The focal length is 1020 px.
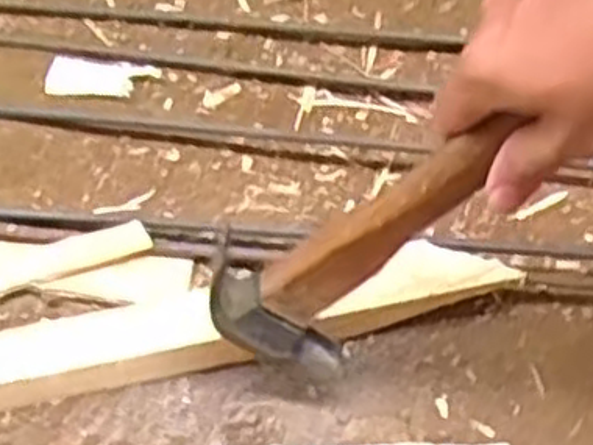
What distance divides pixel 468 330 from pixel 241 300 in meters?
0.149

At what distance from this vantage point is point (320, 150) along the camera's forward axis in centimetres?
64.3

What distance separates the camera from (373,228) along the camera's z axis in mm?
439

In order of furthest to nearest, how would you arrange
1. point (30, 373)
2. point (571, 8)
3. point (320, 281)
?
1. point (30, 373)
2. point (320, 281)
3. point (571, 8)

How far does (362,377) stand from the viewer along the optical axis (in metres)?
0.541

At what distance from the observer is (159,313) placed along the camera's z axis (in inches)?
21.55

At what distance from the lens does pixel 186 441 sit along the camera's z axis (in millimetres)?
517

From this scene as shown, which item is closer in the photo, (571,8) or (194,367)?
(571,8)

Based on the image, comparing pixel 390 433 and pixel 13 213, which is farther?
pixel 13 213

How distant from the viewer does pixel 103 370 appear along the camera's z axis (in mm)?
523

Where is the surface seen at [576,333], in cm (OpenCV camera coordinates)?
(15.4, 6.1, 55.5)

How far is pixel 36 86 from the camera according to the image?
66.8 cm

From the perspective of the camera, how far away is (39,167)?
2.087ft

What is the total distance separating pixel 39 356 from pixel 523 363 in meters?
0.252

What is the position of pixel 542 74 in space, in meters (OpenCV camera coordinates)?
(0.083, -0.050, 0.342)

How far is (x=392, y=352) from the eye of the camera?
55.5cm

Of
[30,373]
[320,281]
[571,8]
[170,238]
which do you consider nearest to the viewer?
[571,8]

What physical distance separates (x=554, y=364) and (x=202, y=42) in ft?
1.023

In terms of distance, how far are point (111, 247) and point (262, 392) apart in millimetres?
125

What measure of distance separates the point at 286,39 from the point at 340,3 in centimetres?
4.6

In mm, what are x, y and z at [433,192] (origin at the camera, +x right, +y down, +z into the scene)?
(57, -12, 423)

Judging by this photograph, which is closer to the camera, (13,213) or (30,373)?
(30,373)

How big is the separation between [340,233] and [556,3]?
0.148 meters
